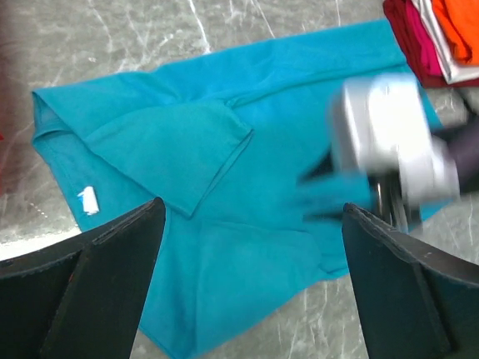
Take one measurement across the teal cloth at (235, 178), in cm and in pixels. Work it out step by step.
Actual size: about 33.6 cm
Opposite edges: (210, 55), (265, 316)
Size in pixels = sqrt((265 - 210)^2 + (316 - 55)^2) = 267 px
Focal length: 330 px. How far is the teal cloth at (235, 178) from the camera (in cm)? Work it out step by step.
Distance = focal length * actual size / size in pixels = 330 * 33.6 / 267 = 41.5 cm
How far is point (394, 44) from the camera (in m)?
0.59
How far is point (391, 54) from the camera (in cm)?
58.1
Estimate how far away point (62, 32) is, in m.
0.38
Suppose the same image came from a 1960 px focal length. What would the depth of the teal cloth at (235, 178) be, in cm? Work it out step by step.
Distance = focal length * actual size / size in pixels = 1960 * 33.6 / 267 = 246.7 cm
